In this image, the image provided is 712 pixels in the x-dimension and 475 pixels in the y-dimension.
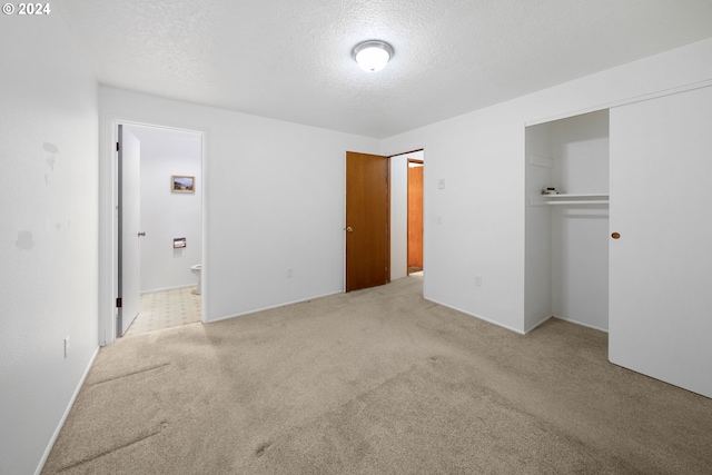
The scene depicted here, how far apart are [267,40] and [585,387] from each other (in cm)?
329

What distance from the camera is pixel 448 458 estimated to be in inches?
57.6

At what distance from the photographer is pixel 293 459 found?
146 centimetres

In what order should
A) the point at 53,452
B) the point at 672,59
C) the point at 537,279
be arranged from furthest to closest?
the point at 537,279 → the point at 672,59 → the point at 53,452

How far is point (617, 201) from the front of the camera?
91.3 inches

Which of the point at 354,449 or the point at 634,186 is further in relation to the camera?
the point at 634,186

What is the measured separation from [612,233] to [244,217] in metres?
3.63

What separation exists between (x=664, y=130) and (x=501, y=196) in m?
1.26

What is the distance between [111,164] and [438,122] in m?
3.61

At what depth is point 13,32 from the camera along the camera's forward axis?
4.09ft

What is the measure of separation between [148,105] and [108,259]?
1560mm

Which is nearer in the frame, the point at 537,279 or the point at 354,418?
the point at 354,418

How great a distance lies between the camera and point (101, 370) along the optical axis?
89.0 inches

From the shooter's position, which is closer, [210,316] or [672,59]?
[672,59]

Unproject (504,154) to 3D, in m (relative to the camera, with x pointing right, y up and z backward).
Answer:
(1.56, 0.88, -3.05)

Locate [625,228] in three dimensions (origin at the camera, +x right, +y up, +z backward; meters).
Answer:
(2.13, 0.07, -2.29)

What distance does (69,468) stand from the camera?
140cm

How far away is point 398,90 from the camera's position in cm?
278

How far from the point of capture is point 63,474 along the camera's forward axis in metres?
1.37

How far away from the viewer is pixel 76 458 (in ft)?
4.77

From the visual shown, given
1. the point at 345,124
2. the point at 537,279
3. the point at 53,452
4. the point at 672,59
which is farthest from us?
the point at 345,124

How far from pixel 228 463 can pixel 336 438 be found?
547 millimetres

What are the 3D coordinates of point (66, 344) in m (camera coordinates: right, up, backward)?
(-1.79, -0.66, -1.79)
